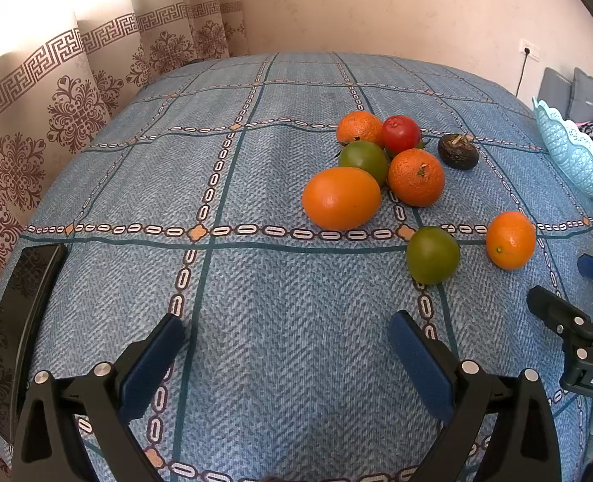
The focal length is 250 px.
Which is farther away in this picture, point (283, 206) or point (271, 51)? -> Between point (283, 206) and point (271, 51), the one lying at greater depth is point (271, 51).
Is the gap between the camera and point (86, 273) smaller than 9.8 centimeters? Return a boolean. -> false
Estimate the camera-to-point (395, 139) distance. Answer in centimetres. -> From the lens, point (395, 139) is about 15.1 centimeters away.
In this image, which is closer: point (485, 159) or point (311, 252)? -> Of point (485, 159) and point (311, 252), the shallower in depth is point (311, 252).
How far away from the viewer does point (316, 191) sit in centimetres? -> Measured from the camera, point (316, 191) is 13.1 centimeters away.
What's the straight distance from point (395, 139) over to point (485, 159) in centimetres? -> The estimated distance from point (485, 159) to point (395, 139) is 13.2 centimeters.
